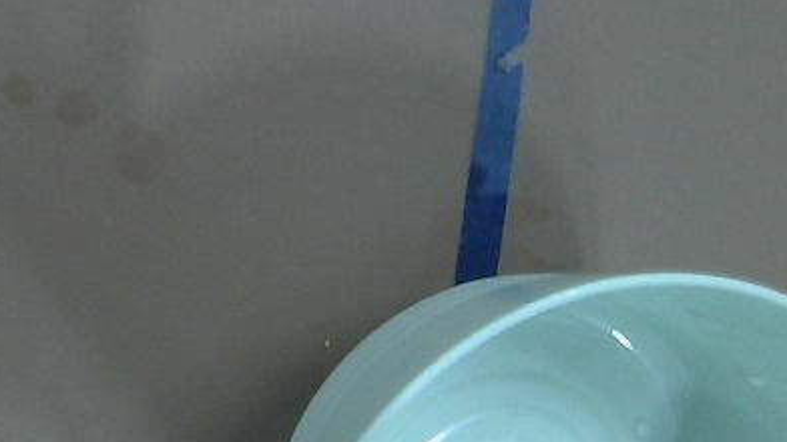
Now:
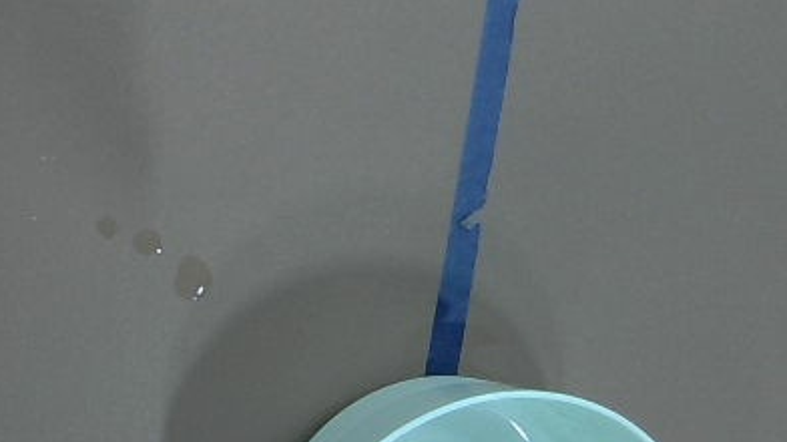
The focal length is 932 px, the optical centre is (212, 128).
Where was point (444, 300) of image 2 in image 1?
[479, 166]
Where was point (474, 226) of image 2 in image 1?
[515, 66]
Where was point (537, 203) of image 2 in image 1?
[596, 33]
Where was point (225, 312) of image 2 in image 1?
[189, 197]
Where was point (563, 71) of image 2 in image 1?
out of view
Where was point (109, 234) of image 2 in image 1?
[22, 99]
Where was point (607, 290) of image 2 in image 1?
[690, 144]
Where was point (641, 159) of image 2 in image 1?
out of view
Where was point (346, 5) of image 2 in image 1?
out of view
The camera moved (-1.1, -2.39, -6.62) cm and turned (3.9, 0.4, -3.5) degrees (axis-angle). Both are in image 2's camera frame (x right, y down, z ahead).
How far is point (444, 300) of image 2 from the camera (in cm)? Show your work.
Same point in image 1: (479, 166)
Lens distortion: small
Without the rotation = (479, 166) rotated by (-3.9, -0.4, 3.5) degrees = (469, 246)
Parallax in y = 246 - 300 = -54 px
Pixels from centre = 246 - 128 = 118 px
Depth = (focal length × move down - pixels from centre × move ahead) / parallax = (932 × (-2.39) - 118 × (-6.62)) / (-54) = (-2227.48 - (-781.16)) / (-54) = -1446.32 / (-54) = 26.8 cm
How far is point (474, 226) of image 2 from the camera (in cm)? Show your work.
Same point in image 1: (515, 66)
Lens distortion: small
Without the rotation = (515, 66) rotated by (-3.9, -0.4, 3.5) degrees = (509, 148)
Parallax in y = 148 - 226 = -78 px
Pixels from centre = 148 - 128 = 20 px
Depth = (focal length × move down - pixels from centre × move ahead) / parallax = (932 × (-2.39) - 20 × (-6.62)) / (-78) = (-2227.48 - (-132.4)) / (-78) = -2095.08 / (-78) = 26.9 cm
